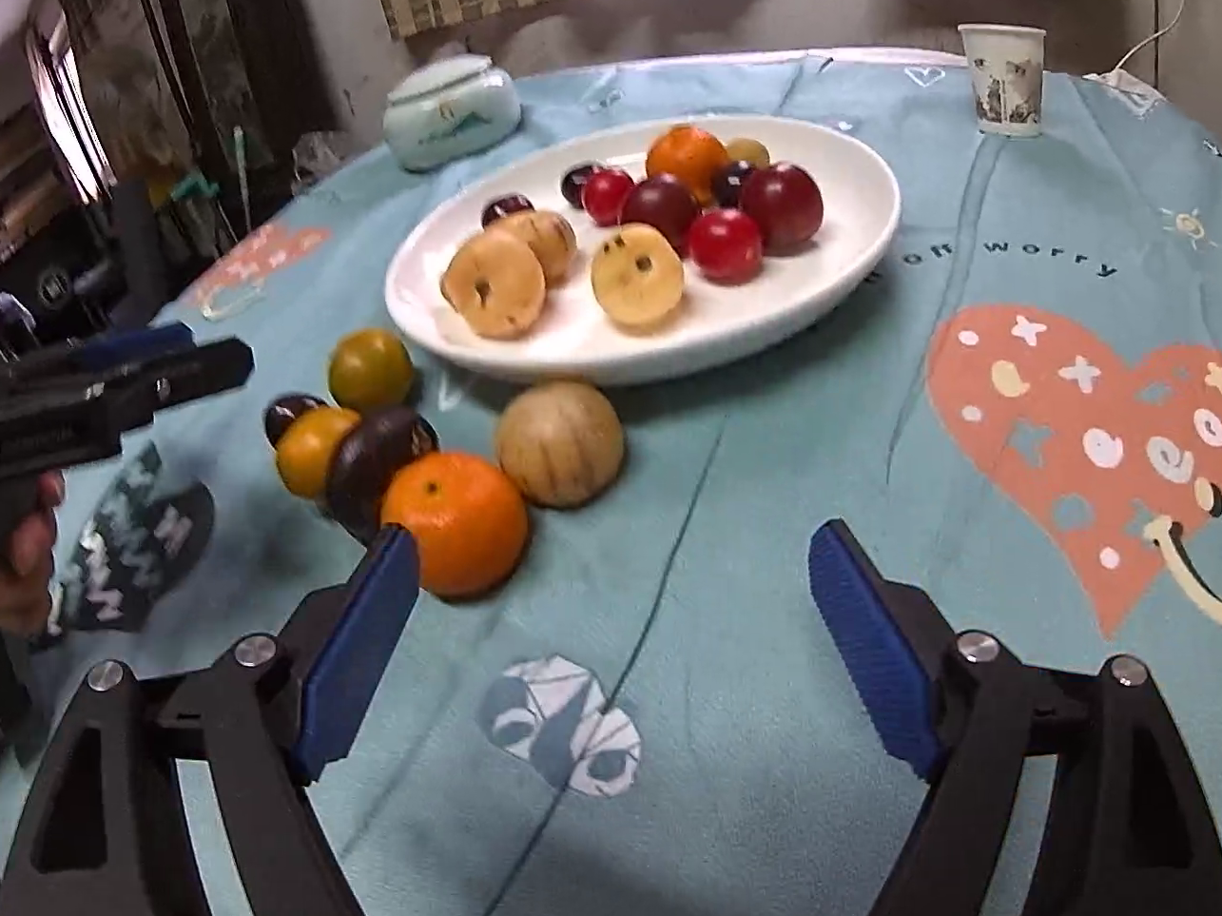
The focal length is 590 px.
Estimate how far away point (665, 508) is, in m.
0.18
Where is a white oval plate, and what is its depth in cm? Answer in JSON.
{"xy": [781, 309], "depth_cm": 18.0}
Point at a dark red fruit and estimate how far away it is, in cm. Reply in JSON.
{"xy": [781, 198], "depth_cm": 24.0}
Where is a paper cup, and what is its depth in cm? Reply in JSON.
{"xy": [1003, 51], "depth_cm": 30.0}
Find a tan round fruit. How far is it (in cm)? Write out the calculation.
Location: (559, 442)
Edge pixels: (521, 394), (602, 491)
Apparent size = √((602 - 521)² + (491 - 394)²) = 126 px
True size ≈ 4.0 cm
Depth = focal length · true size / apparent size = 590 · 4.0 / 126 = 18.7 cm
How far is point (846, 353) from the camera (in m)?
0.21
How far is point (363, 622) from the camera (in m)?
0.08
